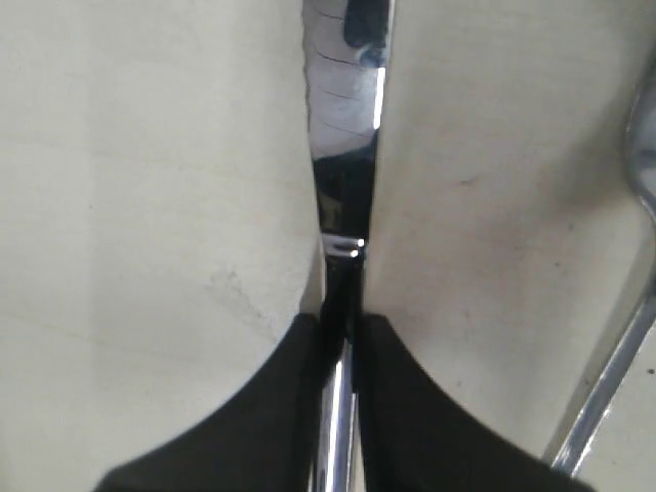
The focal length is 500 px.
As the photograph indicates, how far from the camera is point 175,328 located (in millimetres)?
130

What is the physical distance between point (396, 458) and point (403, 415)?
11 mm

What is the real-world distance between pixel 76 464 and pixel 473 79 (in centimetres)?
15.5

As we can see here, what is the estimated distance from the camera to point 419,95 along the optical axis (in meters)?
0.100

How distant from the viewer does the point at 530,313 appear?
4.48 inches

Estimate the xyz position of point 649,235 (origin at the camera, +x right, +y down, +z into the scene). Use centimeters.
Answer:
(6.5, 0.2, 10.4)

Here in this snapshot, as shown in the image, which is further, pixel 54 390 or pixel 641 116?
pixel 54 390

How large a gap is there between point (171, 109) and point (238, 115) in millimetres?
15

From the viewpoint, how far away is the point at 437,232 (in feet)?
0.362

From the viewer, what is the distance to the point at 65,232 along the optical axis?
0.124 m

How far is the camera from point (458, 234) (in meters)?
0.110

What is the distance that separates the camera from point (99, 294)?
0.129 meters

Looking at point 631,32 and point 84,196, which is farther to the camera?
point 84,196

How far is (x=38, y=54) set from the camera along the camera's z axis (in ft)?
0.358

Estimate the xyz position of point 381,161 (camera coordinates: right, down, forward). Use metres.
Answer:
(0.012, -0.014, 0.106)

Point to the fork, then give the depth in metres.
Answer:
[615,369], 0.115 metres

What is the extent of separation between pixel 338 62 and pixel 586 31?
1.79 inches

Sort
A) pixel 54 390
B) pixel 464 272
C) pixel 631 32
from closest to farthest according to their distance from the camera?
pixel 631 32 → pixel 464 272 → pixel 54 390

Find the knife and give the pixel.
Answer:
(344, 154)
